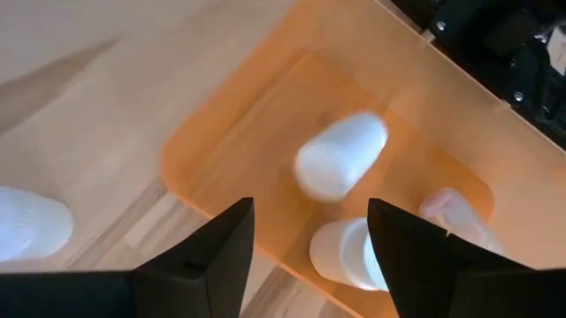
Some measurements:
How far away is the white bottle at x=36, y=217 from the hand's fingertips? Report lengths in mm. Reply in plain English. The distance from the fingertips to the white bottle at x=36, y=217 is 128 millimeters.
